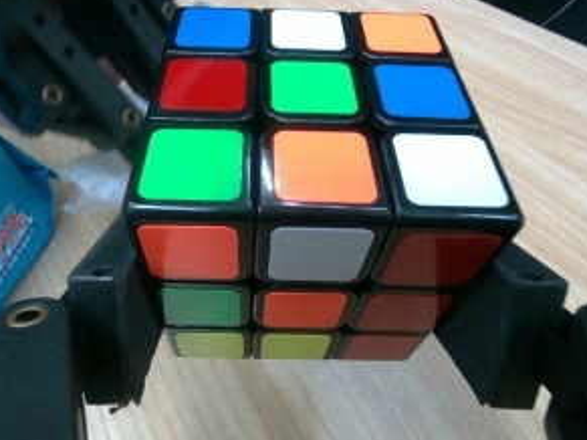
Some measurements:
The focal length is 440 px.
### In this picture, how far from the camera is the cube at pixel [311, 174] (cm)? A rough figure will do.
Roughly 6 cm

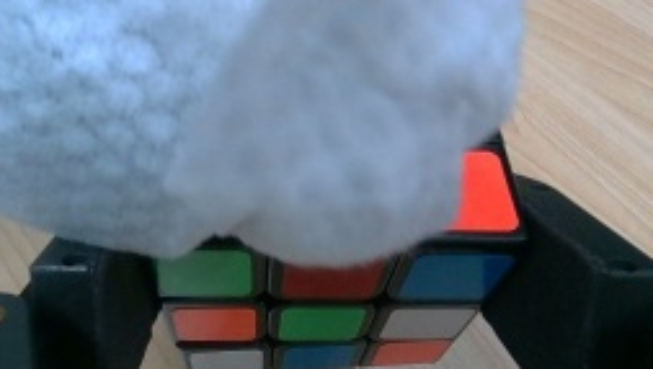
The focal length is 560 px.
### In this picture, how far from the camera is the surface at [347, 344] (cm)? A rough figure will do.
Roughly 10 cm

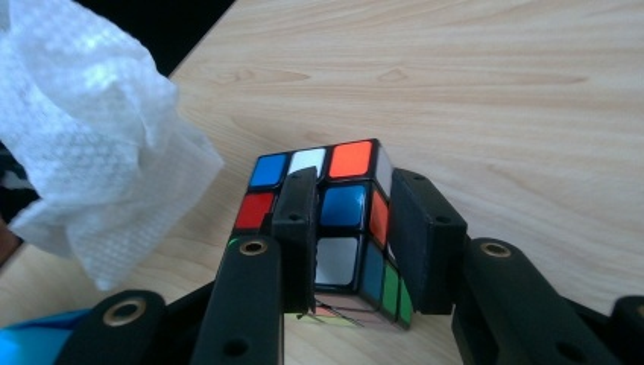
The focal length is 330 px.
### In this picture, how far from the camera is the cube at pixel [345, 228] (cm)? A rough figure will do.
Roughly 9 cm

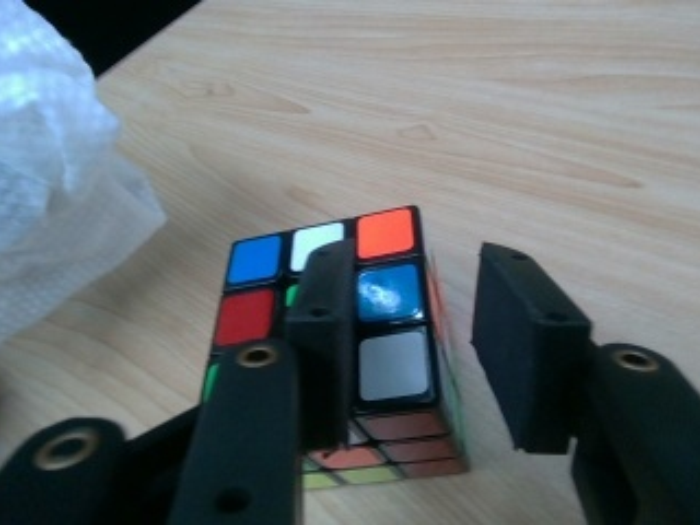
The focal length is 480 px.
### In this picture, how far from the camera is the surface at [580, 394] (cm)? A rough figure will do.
Roughly 7 cm

